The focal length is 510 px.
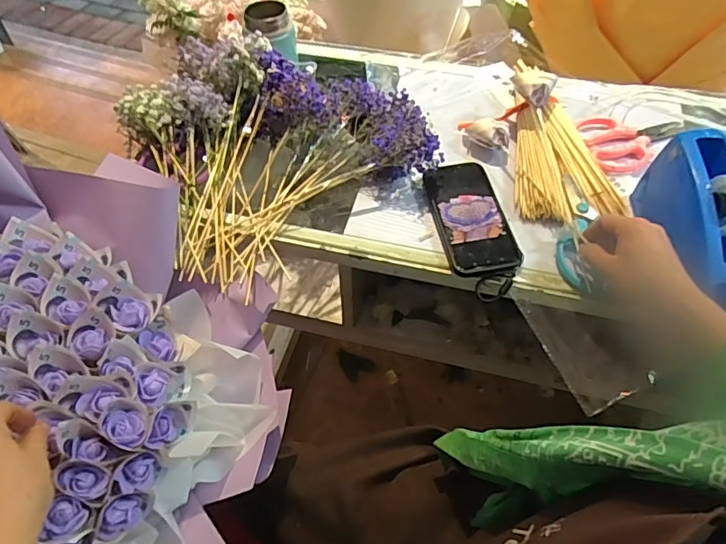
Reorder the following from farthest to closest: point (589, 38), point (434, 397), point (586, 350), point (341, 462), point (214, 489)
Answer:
point (434, 397), point (589, 38), point (586, 350), point (341, 462), point (214, 489)

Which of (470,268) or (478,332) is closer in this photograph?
(470,268)

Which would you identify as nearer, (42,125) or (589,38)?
(589,38)

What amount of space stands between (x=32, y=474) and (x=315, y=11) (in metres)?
1.289

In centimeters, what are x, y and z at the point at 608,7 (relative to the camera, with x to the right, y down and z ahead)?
(39.3, -42.3, 81.2)

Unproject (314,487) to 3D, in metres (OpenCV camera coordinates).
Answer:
(-0.053, 0.236, 0.557)

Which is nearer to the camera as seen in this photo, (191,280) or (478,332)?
(191,280)

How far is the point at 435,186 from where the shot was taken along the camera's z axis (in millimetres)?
605

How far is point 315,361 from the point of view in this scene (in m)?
1.312

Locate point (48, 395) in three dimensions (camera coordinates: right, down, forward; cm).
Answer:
(-26.2, 10.3, 42.3)

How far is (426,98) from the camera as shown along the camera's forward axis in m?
0.722

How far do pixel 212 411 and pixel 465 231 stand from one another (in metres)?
0.329

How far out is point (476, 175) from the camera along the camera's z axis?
616mm

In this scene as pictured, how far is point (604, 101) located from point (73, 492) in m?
0.771

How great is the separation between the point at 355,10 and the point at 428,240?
35.40 inches

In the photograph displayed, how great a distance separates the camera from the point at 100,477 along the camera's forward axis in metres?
0.407

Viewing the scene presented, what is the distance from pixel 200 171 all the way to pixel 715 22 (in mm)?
805

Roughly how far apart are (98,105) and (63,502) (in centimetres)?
216.5

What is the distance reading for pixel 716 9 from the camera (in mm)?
762

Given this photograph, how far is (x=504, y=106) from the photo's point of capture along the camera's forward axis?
0.714 meters

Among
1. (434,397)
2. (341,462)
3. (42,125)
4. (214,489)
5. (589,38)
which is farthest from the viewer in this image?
(42,125)

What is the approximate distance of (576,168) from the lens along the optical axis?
609 millimetres

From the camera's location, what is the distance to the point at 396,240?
0.579 m
